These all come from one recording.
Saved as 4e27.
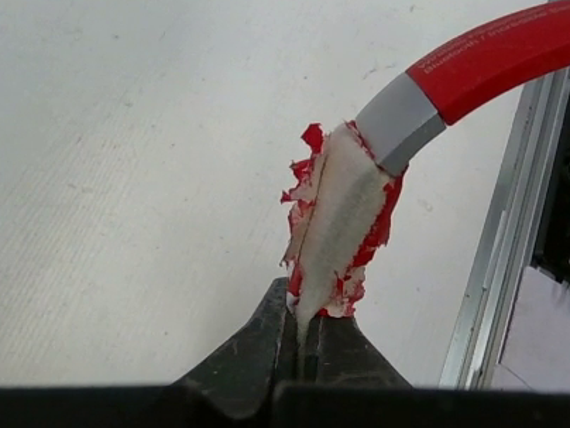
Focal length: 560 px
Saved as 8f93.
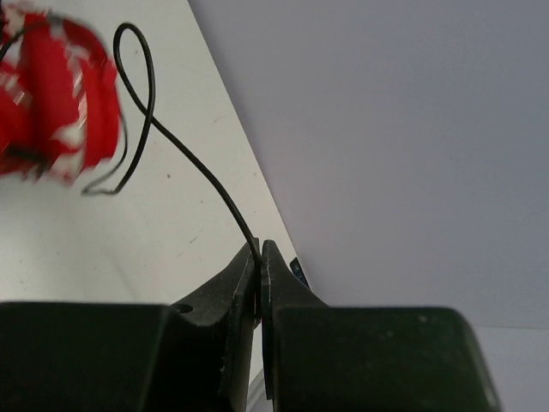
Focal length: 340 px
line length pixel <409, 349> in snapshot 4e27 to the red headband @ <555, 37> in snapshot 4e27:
33cm.
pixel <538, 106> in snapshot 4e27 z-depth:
50cm.
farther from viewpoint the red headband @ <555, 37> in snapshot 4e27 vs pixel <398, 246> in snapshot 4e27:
Pixel <398, 246> in snapshot 4e27.
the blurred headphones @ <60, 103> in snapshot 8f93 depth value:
20cm.
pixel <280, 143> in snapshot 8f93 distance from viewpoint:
67cm.
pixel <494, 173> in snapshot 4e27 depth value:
47cm.
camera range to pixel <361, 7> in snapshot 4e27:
46cm.
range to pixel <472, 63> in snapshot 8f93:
45cm.
